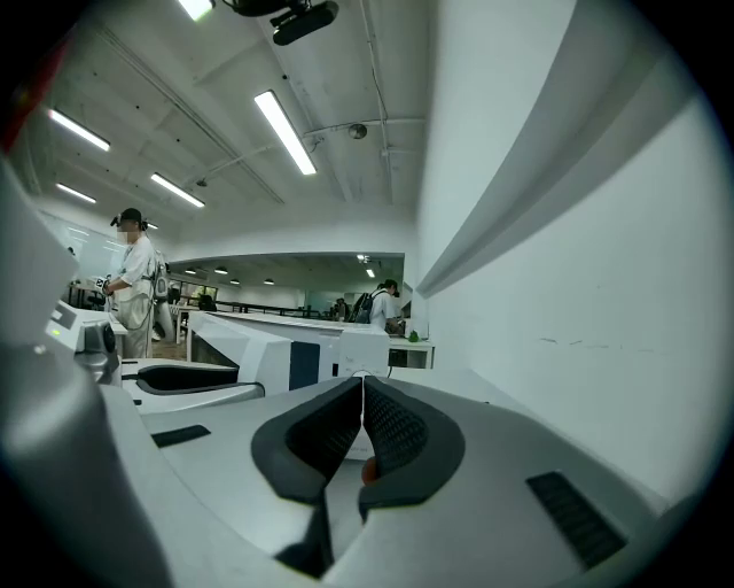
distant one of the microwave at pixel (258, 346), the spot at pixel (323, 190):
The spot at pixel (323, 190).
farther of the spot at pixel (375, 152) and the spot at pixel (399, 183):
The spot at pixel (399, 183).
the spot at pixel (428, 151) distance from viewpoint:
1.40 metres.
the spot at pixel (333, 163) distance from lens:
2.20 metres.
